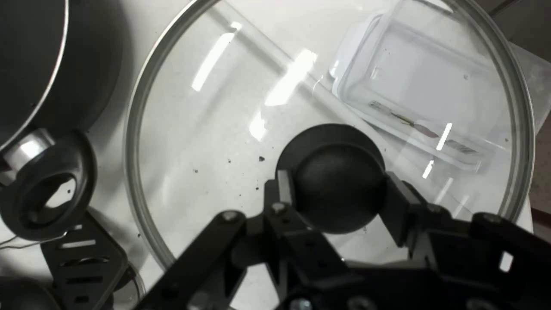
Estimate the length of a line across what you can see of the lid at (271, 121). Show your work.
Actual span ≈ 24.2 cm
Edge pixels: (125, 142), (525, 86)
Span in the image = √((525 - 125)² + (142 - 86)²) = 404 px
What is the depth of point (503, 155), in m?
0.30
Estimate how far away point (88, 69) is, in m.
0.26
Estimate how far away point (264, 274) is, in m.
0.33
